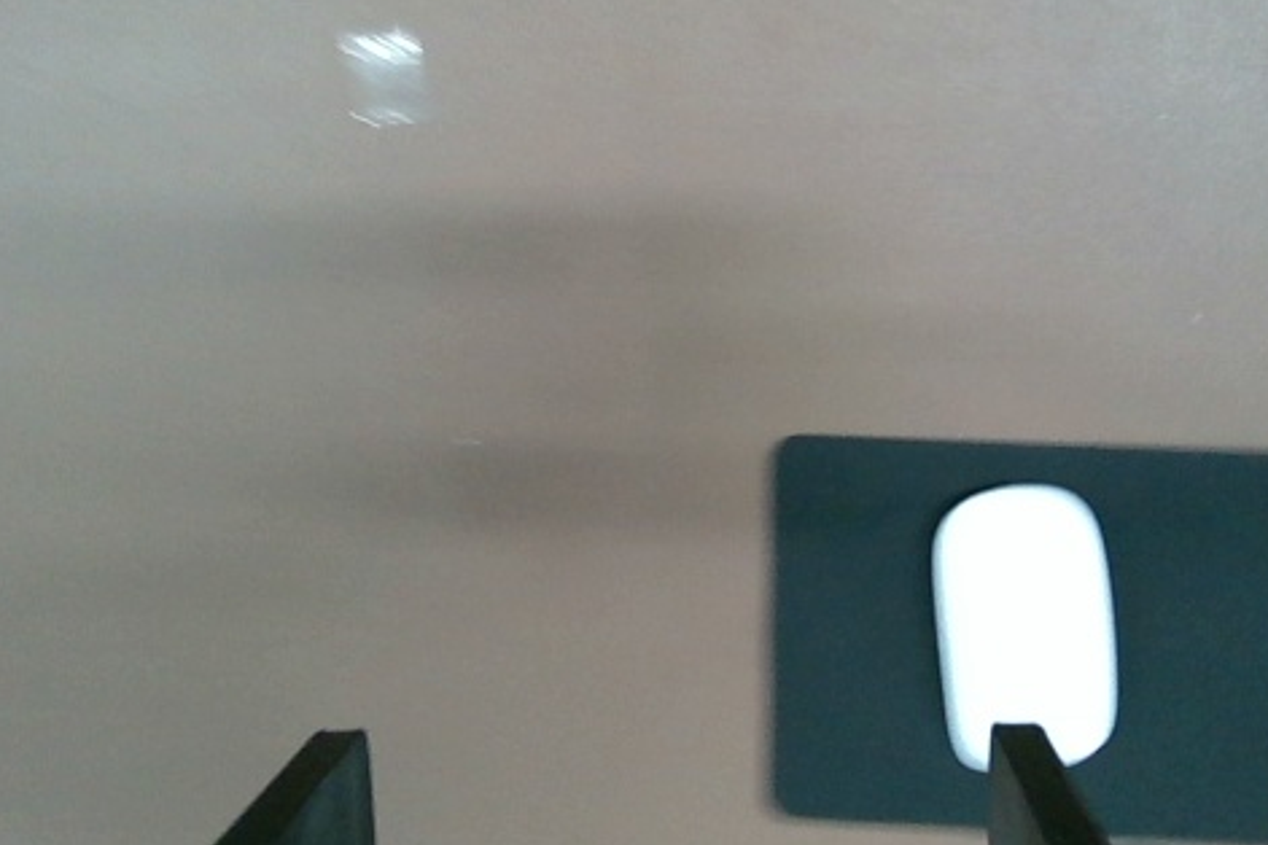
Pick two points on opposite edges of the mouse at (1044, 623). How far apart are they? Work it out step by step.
Actual span ≈ 6.5 cm
Opposite edges: (937, 633), (1114, 617)
Apparent span = √((1114 - 937)² + (633 - 617)²) = 178 px
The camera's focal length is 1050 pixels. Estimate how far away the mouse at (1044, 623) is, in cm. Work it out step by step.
Depth = focal length × actual span / apparent span = 1050 × 6.5 / 178 = 38.3 cm
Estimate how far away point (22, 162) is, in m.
0.393
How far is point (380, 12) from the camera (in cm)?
36.9
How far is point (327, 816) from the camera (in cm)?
13.5
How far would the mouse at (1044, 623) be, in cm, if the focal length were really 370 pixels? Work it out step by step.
Depth = focal length × actual span / apparent span = 370 × 6.5 / 178 = 13.5 cm
